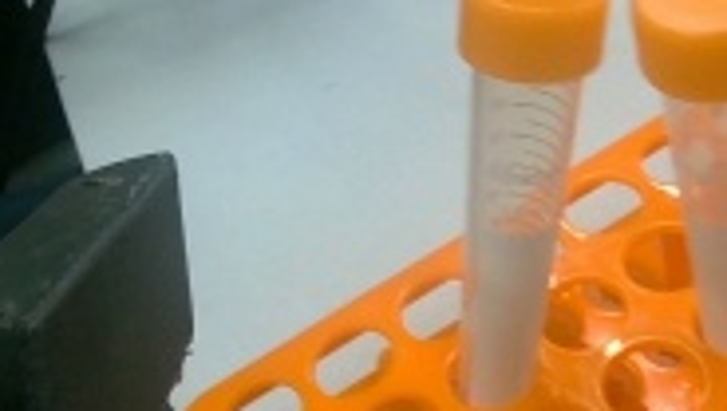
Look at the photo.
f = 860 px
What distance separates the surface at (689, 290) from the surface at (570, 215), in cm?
I get 4.5 cm.
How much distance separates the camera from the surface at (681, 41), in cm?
10.1 cm from the camera.
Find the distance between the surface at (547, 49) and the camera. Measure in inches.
Looks like 4.5 in.
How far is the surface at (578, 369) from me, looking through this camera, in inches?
6.6 in, roughly.
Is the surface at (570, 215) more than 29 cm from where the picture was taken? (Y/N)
N
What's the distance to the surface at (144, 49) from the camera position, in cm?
Close to 43.8 cm.
